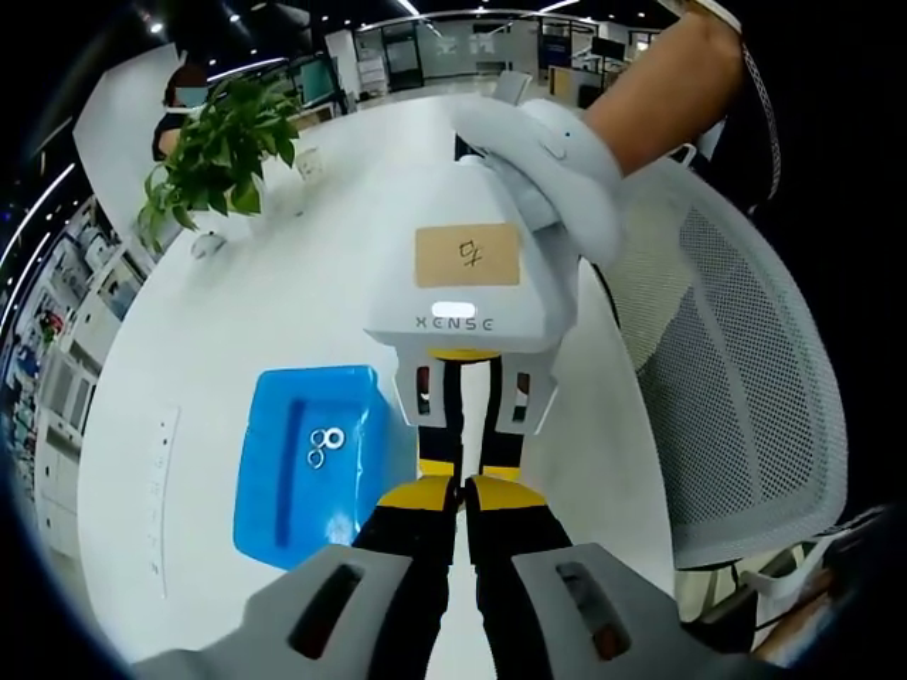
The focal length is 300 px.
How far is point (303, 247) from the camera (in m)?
0.43
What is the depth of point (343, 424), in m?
0.26
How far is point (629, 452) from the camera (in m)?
0.21
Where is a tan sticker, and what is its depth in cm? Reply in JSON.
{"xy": [471, 254], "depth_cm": 6.9}
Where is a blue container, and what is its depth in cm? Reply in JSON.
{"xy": [298, 509], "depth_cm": 20.8}
